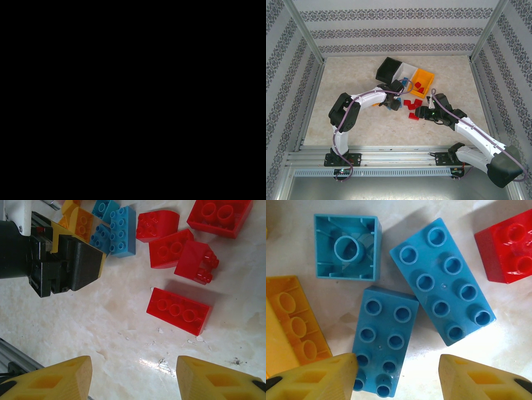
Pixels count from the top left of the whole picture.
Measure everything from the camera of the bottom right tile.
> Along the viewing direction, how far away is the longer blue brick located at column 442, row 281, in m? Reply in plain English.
Depth: 0.086 m.
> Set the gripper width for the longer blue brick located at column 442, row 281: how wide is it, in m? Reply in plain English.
I'd estimate 0.031 m.
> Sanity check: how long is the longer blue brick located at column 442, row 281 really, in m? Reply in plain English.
It's 0.061 m long.
